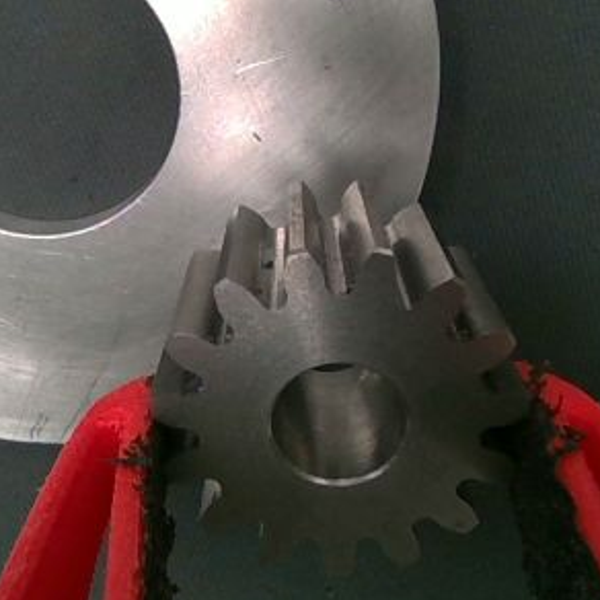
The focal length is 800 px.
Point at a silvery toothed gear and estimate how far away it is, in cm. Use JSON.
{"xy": [311, 323], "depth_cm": 8.1}
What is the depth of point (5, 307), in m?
0.143
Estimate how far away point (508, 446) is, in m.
0.085
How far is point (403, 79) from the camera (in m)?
0.131
